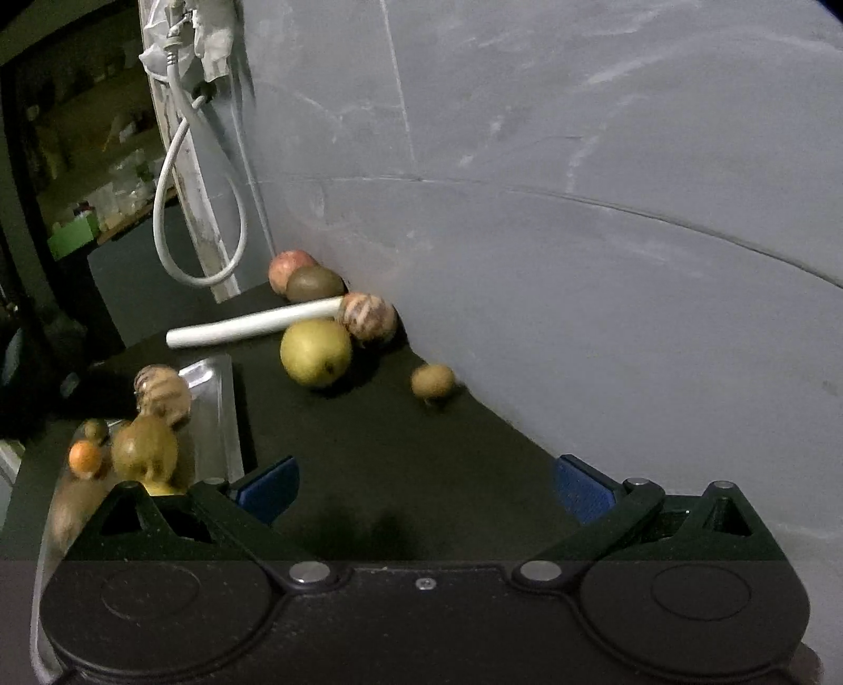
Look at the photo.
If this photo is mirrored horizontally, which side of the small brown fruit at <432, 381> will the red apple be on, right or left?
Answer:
right
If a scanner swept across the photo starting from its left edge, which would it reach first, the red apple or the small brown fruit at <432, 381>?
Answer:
the red apple
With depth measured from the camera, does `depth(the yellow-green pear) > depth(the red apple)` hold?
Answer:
no
